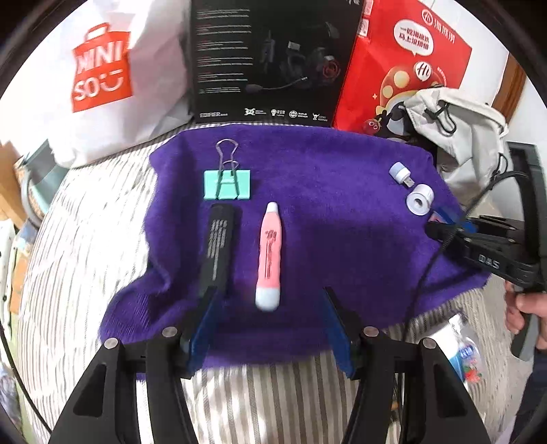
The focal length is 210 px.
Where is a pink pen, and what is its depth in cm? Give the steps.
Location: (269, 256)
Opposite edges: (259, 255), (280, 257)
Size in pixels = √((280 − 259)² + (257 − 255)²) = 21 px
Physical size ≈ 1.5 cm
Depth = focal length × physical size / size in pixels = 210 × 1.5 / 21 = 15.0 cm
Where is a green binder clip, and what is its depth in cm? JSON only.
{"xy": [227, 184], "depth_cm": 18.1}
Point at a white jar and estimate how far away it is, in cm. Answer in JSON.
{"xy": [419, 204], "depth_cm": 19.7}
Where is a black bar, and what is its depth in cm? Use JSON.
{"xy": [218, 246], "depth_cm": 15.0}
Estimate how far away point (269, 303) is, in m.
0.13
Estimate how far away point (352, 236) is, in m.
0.18
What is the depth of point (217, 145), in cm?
20.2
